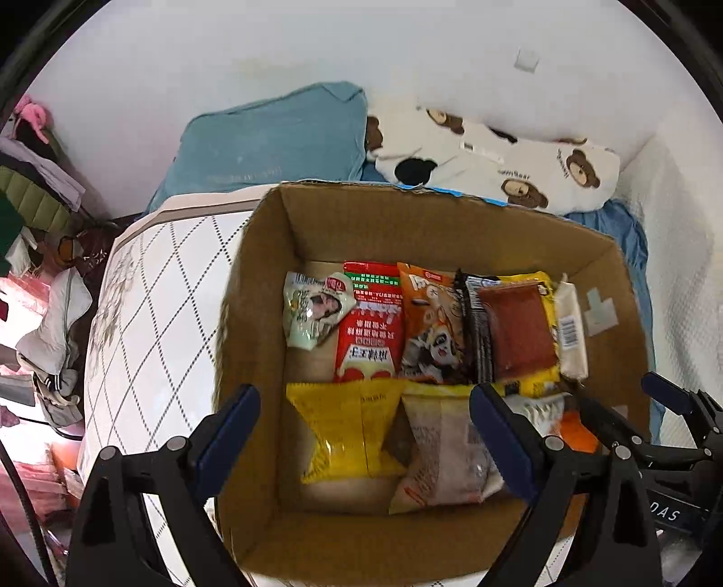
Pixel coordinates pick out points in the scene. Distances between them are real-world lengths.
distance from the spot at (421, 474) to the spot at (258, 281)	182mm.
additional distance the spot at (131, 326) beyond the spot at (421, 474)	48mm.
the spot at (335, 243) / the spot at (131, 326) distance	245mm.
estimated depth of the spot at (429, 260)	241mm.
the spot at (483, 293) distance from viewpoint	227mm.
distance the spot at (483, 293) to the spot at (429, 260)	56mm.
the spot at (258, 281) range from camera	172mm.
